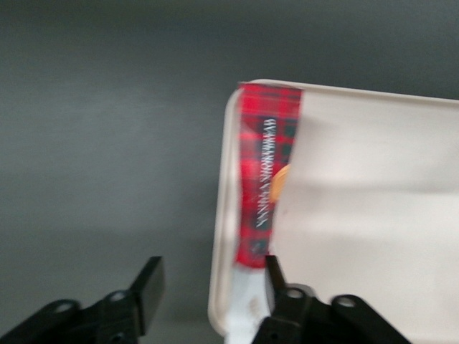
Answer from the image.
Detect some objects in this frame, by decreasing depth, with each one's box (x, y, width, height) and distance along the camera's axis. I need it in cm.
- white tray: [209, 80, 250, 264], 27.5 cm
- red plaid snack packet: [236, 83, 66, 185], 16.7 cm

